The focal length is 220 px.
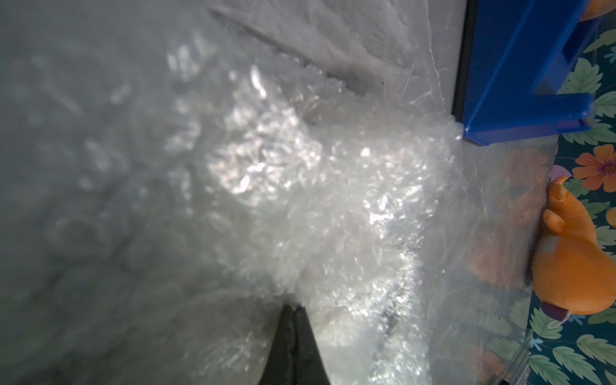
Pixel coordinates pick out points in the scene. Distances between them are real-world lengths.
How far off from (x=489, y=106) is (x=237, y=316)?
0.680 feet

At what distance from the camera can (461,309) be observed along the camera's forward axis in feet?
0.79

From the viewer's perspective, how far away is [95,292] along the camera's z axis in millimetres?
66

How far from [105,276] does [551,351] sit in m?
0.85

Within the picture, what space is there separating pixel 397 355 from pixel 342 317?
6.7cm

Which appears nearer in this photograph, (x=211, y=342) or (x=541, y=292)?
(x=211, y=342)

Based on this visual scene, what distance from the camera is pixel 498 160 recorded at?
9.98 inches

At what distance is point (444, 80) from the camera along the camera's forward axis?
0.16 meters

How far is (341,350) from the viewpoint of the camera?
0.11m

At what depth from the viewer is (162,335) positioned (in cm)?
7.5

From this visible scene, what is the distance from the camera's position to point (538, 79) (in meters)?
0.14

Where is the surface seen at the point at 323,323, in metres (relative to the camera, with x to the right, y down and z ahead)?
(0.011, 0.059, 0.103)

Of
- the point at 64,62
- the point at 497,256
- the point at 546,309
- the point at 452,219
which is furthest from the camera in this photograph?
the point at 546,309

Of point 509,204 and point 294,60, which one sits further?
point 509,204

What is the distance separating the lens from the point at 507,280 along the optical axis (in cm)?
34.6

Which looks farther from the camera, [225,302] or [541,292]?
[541,292]

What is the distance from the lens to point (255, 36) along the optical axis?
80 mm

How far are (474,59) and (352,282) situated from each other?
18.3 cm

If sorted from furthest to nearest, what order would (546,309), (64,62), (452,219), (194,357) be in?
1. (546,309)
2. (452,219)
3. (194,357)
4. (64,62)

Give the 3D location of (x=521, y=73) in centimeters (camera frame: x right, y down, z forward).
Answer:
(14.9, -7.5, 14.5)

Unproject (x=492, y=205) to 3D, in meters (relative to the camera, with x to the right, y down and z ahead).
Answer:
(0.234, 0.015, 0.262)

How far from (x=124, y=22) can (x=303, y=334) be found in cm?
10.7

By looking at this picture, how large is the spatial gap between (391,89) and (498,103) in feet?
0.30
